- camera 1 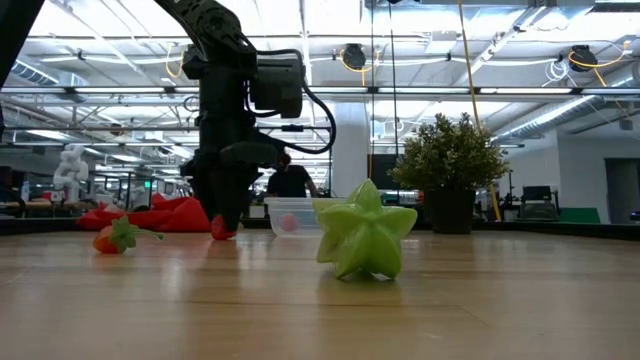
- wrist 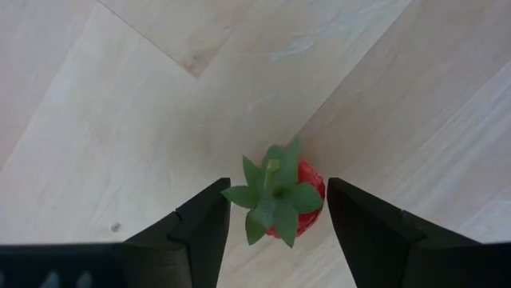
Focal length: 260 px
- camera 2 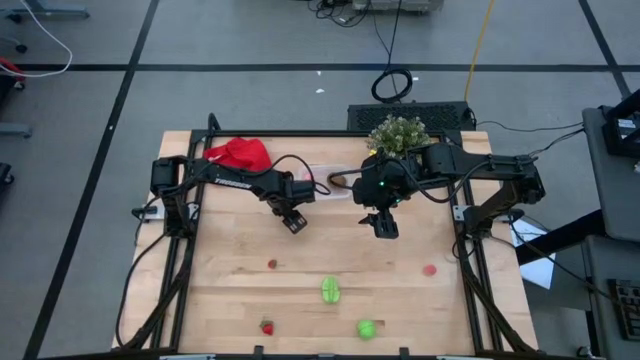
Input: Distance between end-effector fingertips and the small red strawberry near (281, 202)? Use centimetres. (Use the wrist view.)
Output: 1.9 cm
